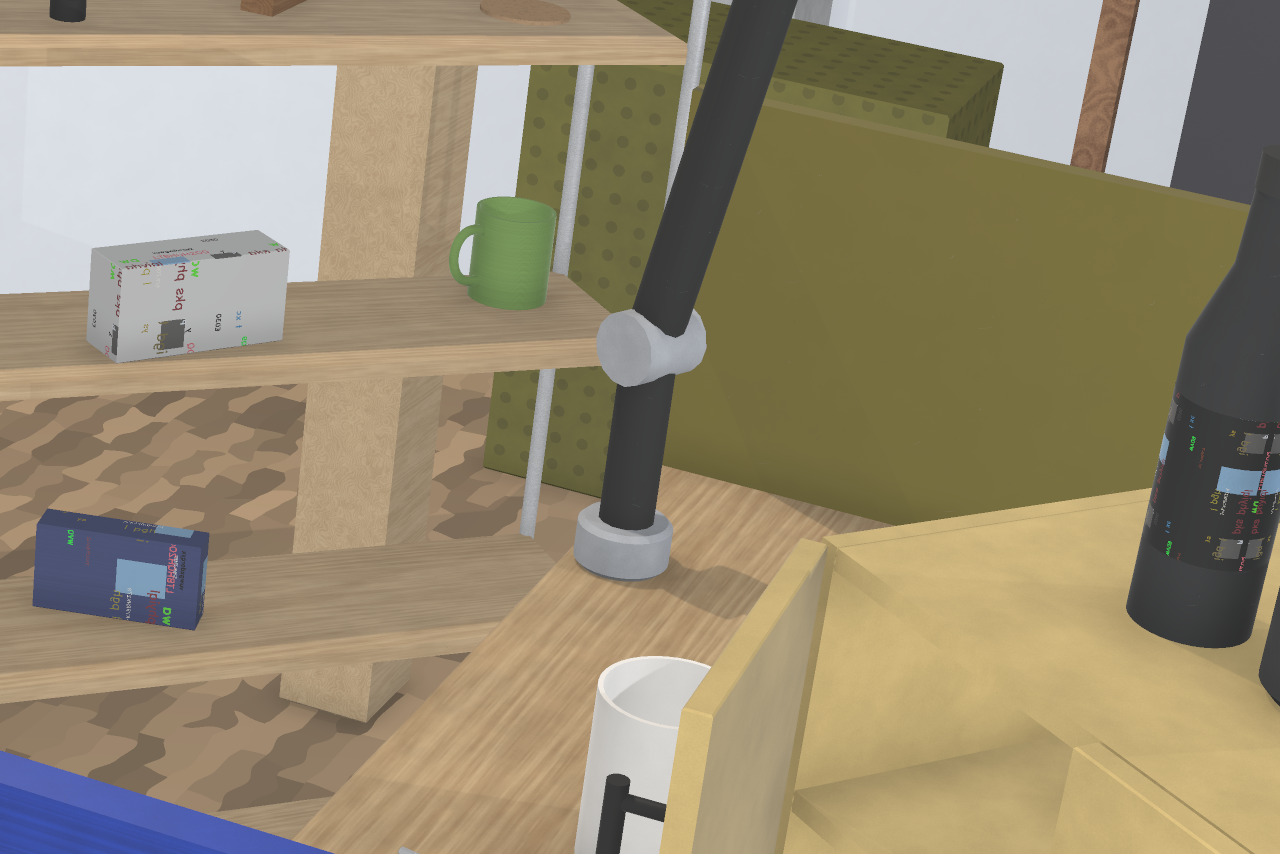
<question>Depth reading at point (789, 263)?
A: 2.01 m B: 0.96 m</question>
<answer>A</answer>
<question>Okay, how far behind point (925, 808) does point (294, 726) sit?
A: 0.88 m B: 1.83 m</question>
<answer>B</answer>
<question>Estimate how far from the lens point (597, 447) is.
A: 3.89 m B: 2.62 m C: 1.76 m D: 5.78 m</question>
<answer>A</answer>
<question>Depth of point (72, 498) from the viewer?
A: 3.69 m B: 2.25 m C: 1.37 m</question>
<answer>A</answer>
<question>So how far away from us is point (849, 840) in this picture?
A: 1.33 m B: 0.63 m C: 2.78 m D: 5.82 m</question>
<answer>A</answer>
